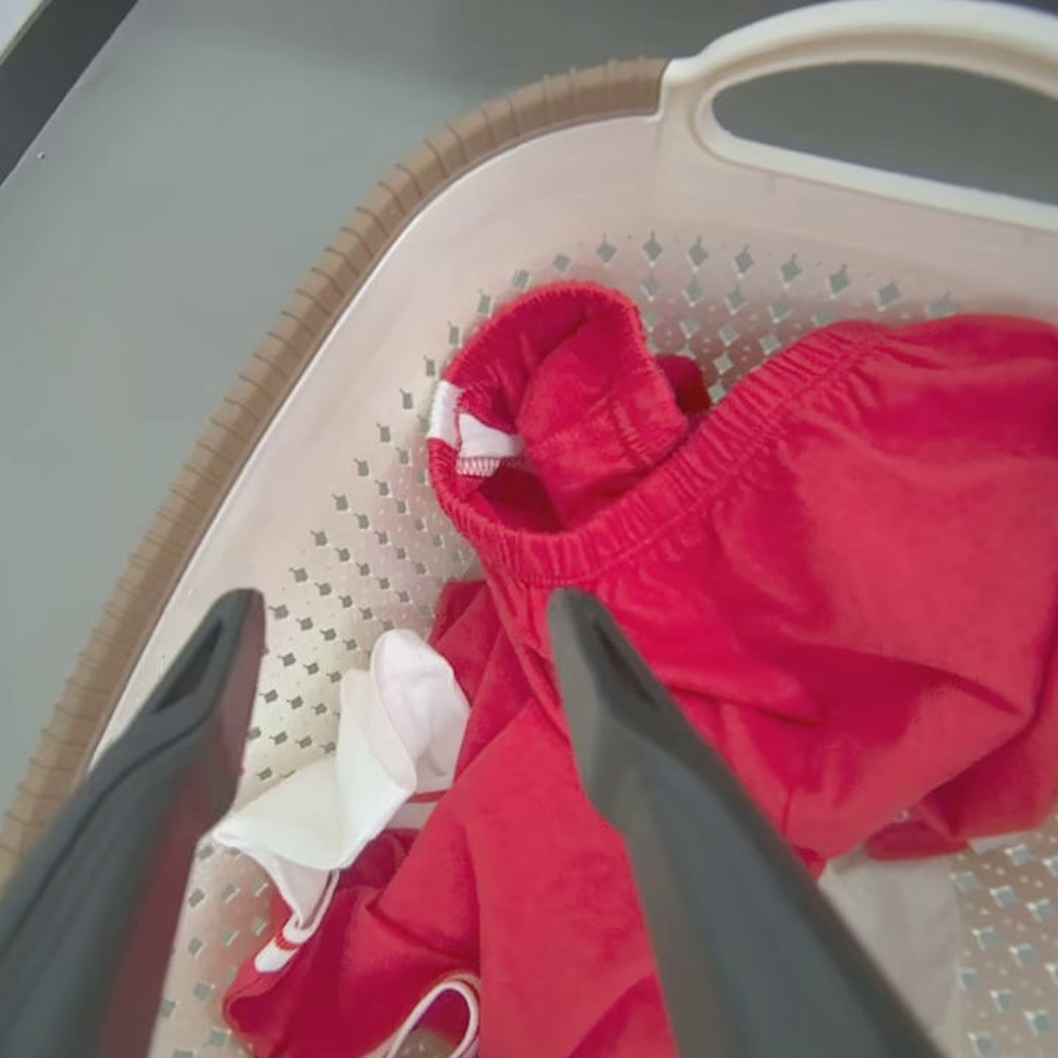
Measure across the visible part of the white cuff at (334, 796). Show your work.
Physical span ~ 8.7 cm
Endpoints: (263, 868), (453, 677)
Span in the image = sqrt((453 - 263)**2 + (868 - 677)**2) = 269 px
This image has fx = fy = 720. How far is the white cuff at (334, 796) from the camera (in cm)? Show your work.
Depth = focal length * physical span / span in the image = 720 * 8.7 / 269 = 23.3 cm
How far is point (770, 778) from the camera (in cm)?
18.7
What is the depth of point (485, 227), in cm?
20.4
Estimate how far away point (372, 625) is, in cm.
27.5
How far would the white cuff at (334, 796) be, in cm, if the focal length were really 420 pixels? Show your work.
Depth = focal length * physical span / span in the image = 420 * 8.7 / 269 = 13.6 cm
